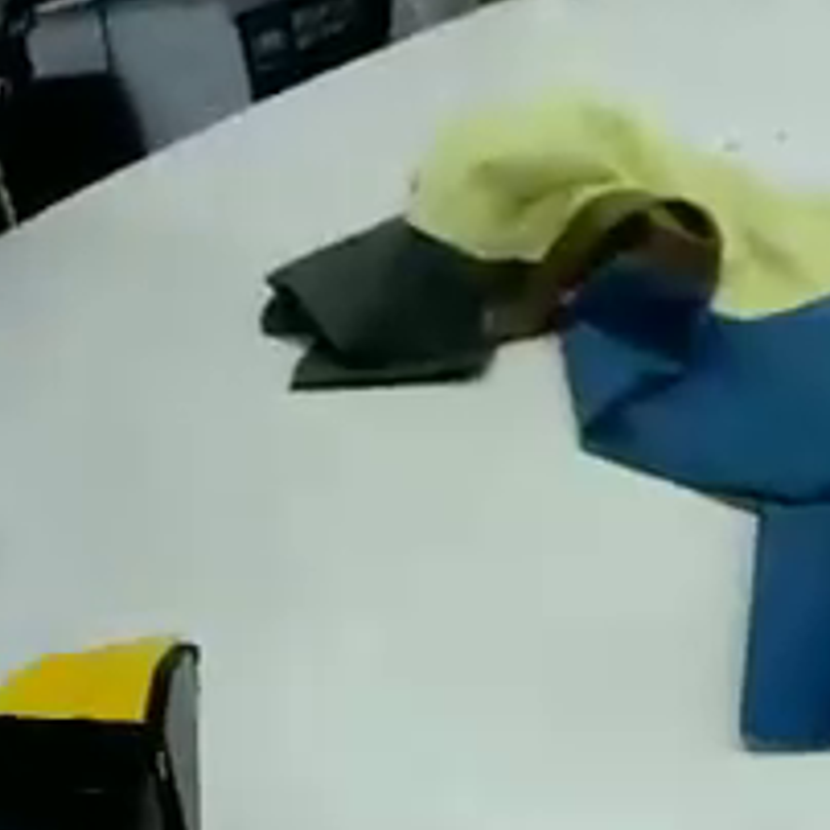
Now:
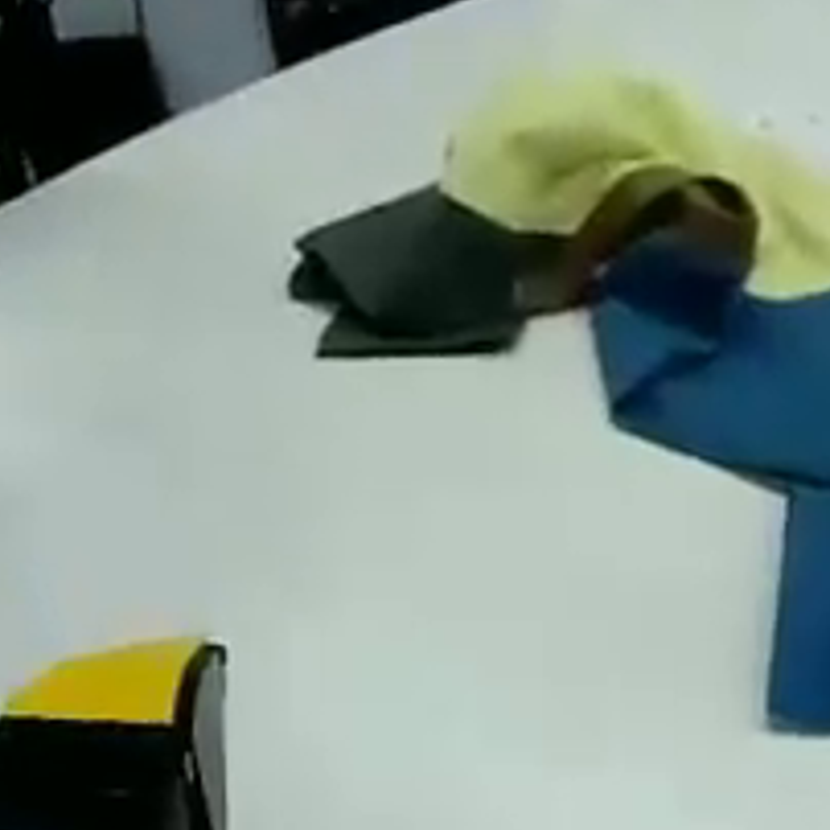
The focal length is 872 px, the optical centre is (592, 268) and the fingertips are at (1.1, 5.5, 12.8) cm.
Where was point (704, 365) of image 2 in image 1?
[671, 387]
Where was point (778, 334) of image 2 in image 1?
[744, 353]
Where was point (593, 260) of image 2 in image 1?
[561, 287]
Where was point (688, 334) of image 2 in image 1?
[656, 357]
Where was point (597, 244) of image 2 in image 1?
[564, 270]
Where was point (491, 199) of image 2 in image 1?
[456, 228]
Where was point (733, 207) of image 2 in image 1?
[698, 229]
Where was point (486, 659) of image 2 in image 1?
[460, 684]
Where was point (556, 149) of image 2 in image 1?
[521, 177]
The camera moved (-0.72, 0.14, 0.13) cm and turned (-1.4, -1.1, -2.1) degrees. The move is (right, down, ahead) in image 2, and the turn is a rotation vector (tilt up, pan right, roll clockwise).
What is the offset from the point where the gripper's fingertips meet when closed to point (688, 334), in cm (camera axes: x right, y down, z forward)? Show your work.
In image 1: (656, 357)
Lens distortion: small
Corrected for the turn = (656, 357) rotated by (1.4, 1.1, 2.1) degrees = (670, 338)
Parallax in x = 670 − 688 = -18 px
Pixels from centre = 670 − 592 = 78 px
Depth = (focal length × move right − pixels from centre × move ahead) / parallax = (872 × (-0.72) − 78 × 0.13) / (-18) = (-627.84 − 10.14) / (-18) = -637.98 / (-18) = 35.4 cm
Right of the camera = (x − centre x) × depth / focal length = (688 − 592) × 35.4 / 872 = 3.9 cm
Down from the camera = (y − centre y) × depth / focal length = (334 − 268) × 35.4 / 872 = 2.7 cm
Offset = (right, down, depth) − fingertips = (3.9, 2.7, 35.4) − (1.1, 5.5, 12.8) = (2.8, -2.8, 22.6) cm
Between the fingers? no
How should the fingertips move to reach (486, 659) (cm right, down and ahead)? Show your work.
In image 1: (460, 684)
Lens distortion: too large to triangulate
Depth by eye ≈ 21.7 cm
Right of the camera ≈ -2.8 cm
Down from the camera ≈ 10.5 cm
Offset = (right, down, depth) − fingertips = (-2.8, 10.5, 21.7) − (1.1, 5.5, 12.8) = (-3.9, 5.0, 8.9) cm
Between the fingers? no
